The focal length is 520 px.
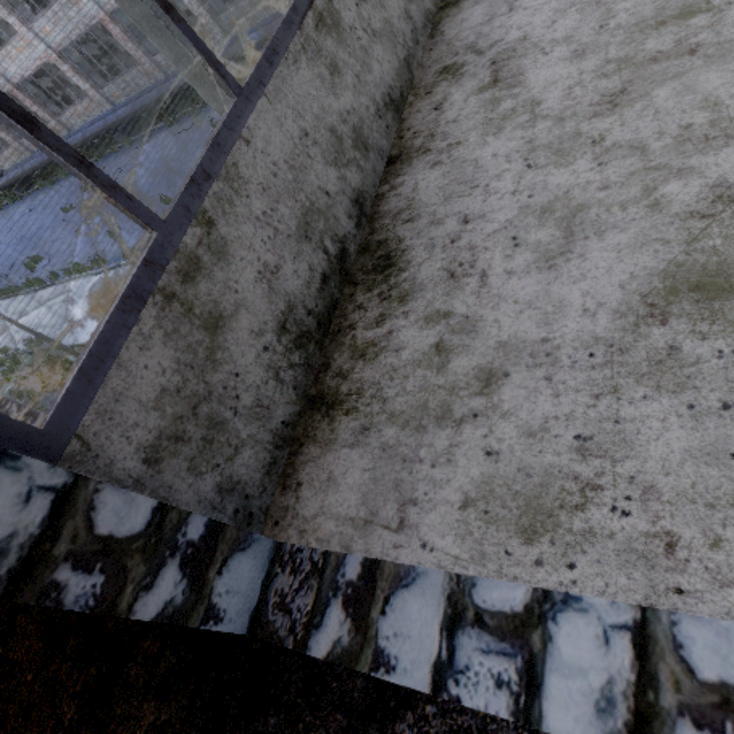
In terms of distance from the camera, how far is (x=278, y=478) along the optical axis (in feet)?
7.01

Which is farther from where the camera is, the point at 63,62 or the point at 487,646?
the point at 63,62

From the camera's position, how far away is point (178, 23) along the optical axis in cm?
183

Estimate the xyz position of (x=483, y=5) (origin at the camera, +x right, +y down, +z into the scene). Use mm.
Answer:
(758, -2353, 3130)

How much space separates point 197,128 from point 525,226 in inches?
880

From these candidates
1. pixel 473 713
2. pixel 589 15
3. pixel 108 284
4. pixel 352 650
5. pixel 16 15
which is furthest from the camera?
pixel 16 15

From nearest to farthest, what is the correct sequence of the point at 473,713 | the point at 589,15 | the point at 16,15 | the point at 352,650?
the point at 473,713 < the point at 352,650 < the point at 589,15 < the point at 16,15

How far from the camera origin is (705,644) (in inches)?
44.4

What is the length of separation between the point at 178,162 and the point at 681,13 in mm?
20977

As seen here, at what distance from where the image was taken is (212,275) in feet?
6.30

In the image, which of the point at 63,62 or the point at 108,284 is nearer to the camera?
the point at 108,284

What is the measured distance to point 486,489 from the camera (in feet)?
5.27

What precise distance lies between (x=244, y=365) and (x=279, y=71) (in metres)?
1.31

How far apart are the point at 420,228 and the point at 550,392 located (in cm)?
112

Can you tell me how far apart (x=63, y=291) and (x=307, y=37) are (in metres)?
20.3

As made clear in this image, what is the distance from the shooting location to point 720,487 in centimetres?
124

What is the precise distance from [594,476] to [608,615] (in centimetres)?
35

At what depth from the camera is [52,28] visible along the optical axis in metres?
23.6

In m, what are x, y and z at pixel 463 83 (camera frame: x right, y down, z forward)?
(0.56, -1.63, 2.81)

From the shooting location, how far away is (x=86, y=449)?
1573 millimetres

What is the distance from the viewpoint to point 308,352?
2.30 metres

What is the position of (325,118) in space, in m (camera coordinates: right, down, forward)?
(-0.20, -1.21, 2.45)
